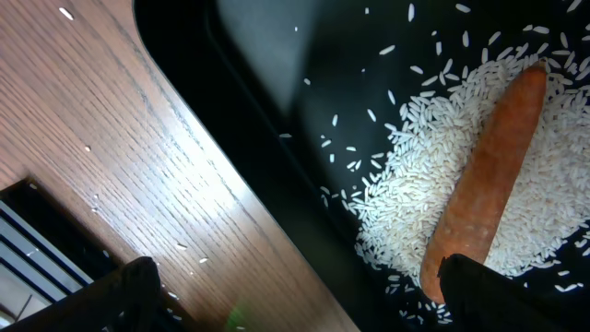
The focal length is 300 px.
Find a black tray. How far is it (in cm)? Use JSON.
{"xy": [232, 54], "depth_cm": 14.5}
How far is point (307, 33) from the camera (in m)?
0.137
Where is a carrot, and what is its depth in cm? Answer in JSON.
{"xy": [472, 215], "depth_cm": 14.2}
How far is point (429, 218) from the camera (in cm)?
16.7
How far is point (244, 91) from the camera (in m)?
0.150
